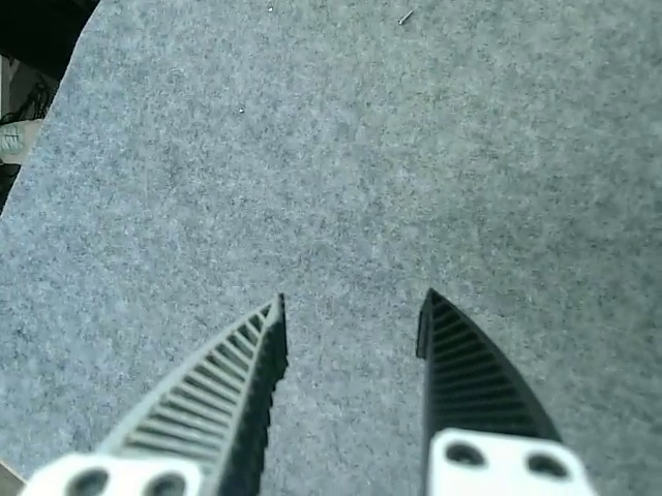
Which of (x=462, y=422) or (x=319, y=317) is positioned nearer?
(x=462, y=422)

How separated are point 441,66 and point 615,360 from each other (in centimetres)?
17.3

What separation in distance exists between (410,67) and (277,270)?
0.436 feet

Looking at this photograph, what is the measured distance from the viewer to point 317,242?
0.261 m

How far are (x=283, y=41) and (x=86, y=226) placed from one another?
164 millimetres

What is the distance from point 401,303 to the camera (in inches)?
9.86

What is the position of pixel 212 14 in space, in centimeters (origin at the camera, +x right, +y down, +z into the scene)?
(-6.8, -13.7, 27.6)

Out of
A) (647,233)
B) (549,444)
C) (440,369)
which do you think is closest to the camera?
(549,444)

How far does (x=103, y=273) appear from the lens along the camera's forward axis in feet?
0.937

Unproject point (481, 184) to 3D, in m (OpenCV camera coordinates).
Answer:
(0.080, -0.033, 0.245)

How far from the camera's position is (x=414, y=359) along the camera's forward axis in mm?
248

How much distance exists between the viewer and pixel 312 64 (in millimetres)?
264

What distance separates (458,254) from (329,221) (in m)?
0.072

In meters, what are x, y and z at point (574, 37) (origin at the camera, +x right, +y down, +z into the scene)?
(0.126, -0.108, 0.240)

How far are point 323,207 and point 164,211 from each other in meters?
0.096

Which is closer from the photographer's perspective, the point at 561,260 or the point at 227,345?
the point at 227,345

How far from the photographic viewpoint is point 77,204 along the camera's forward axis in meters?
0.291

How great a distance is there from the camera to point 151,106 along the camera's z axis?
0.282m

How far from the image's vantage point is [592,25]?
0.782 ft

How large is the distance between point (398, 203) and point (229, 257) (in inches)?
4.01

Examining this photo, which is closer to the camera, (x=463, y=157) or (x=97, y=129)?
(x=463, y=157)

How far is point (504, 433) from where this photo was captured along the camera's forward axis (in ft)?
0.281

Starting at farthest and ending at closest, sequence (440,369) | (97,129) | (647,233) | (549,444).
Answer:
(97,129) → (647,233) → (440,369) → (549,444)
